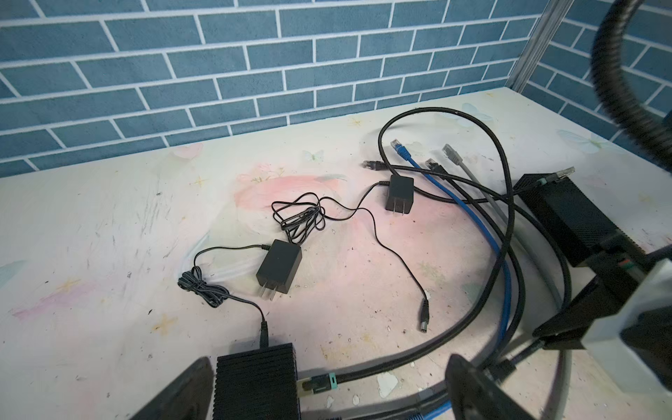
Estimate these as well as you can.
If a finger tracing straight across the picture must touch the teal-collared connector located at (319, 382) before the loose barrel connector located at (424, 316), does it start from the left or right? Left.
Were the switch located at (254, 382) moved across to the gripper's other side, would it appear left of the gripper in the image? No.
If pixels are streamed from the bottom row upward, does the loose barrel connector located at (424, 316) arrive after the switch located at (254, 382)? Yes.
